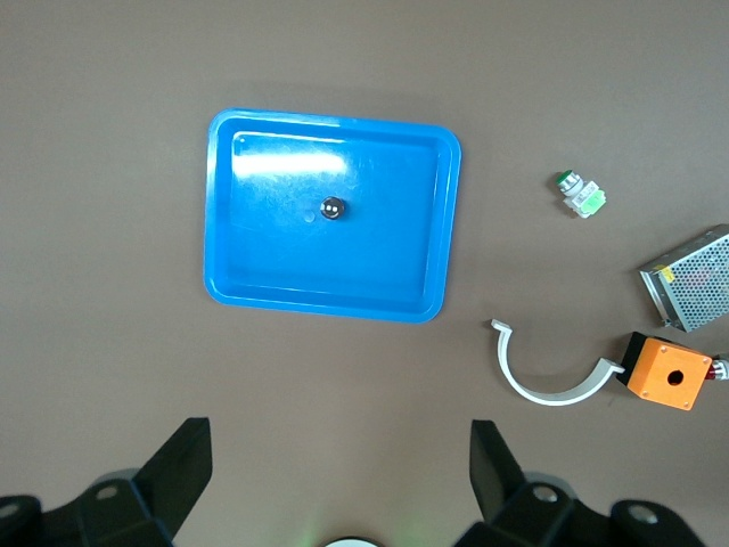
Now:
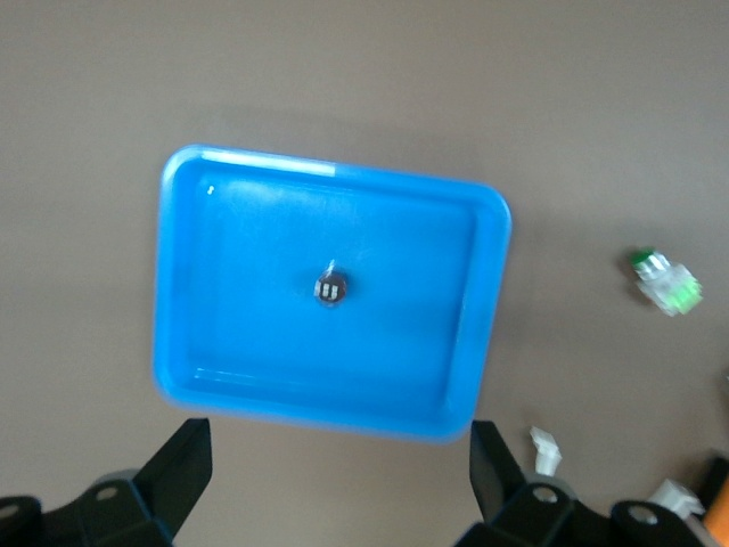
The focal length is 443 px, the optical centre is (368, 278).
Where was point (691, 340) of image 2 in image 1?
[608, 242]
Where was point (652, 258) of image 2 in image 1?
[569, 177]
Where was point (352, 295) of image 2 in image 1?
[349, 215]
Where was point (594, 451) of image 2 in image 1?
[540, 335]
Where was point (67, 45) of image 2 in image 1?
[140, 43]
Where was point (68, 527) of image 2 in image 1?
on the gripper
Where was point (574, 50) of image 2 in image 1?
[502, 27]
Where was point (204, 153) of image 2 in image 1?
[238, 113]
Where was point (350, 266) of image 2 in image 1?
[346, 194]
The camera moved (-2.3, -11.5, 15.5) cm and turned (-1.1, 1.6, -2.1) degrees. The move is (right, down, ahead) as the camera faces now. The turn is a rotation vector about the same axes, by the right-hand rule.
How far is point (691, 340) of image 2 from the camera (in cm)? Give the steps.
In image 1: (608, 242)
Lens distortion: small
Corrected for the turn = (608, 242) rotated by (1.1, -1.6, 2.1) degrees = (594, 243)
Disparity in x = 594 - 691 = -97 px
Pixels from centre = 594 - 368 = 226 px
Depth = (focal length * move right - pixels from centre * move ahead) / disparity = (443 * (-2.3) - 226 * 15.5) / (-97) = (-1018.9 - 3503) / (-97) = -4521.9 / (-97) = 46.6 cm
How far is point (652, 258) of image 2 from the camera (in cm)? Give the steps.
In image 1: (569, 177)
Lens distortion: small
Corrected for the turn = (569, 177) rotated by (1.1, -1.6, 2.1) degrees = (559, 176)
Disparity in x = 559 - 652 = -93 px
Pixels from centre = 559 - 368 = 191 px
Depth = (focal length * move right - pixels from centre * move ahead) / disparity = (443 * (-2.3) - 191 * 15.5) / (-93) = (-1018.9 - 2960.5) / (-93) = -3979.4 / (-93) = 42.8 cm
